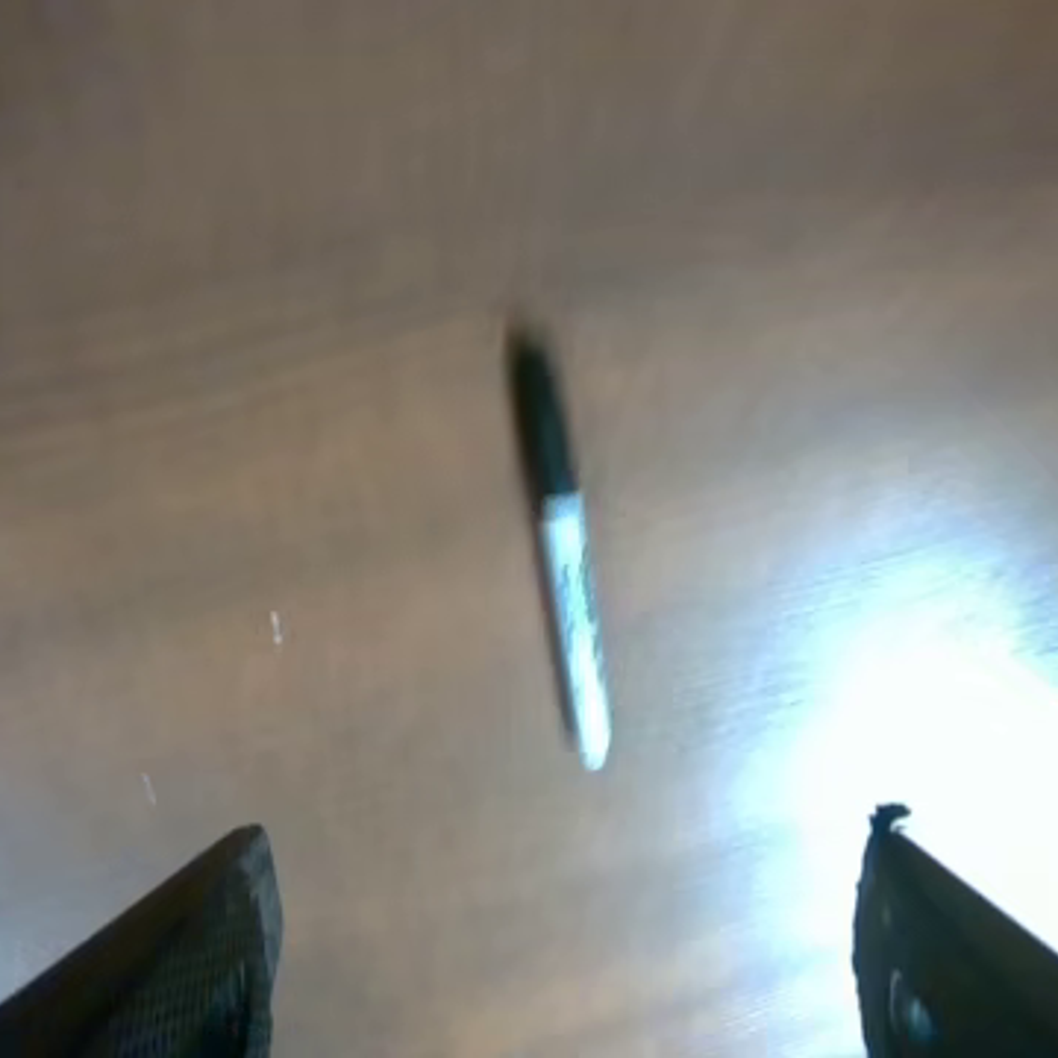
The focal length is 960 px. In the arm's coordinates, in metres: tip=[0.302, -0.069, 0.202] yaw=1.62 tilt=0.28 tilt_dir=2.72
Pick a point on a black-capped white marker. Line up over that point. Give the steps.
Black-capped white marker: pixel (530, 368)
Spot straight below the gripper: (486, 520)
Error right in the picture ≈ 0.013 m
Error up in the picture ≈ 0.047 m
Picture right, in the arm's axes = (cos(yaw), sin(yaw)) = (cos(1.62), sin(1.62)) = (-0.049, 0.999)
Picture up, in the arm's axes = (-sin(yaw), cos(yaw)) = (-0.999, -0.049)
Move = error right · picture right + error up · picture up = 0.013 · (-0.049, 0.999) + 0.047 · (-0.999, -0.049) = (-0.048, 0.011) m
Target = tip + move = (0.302, -0.069) + (-0.048, 0.011) = (0.254, -0.058) m
Distance to move = √((-0.048)² + 0.011²) = 0.049 m
Lined up already (within 0.02 m)? 0.049 ≥ 0.02, so no
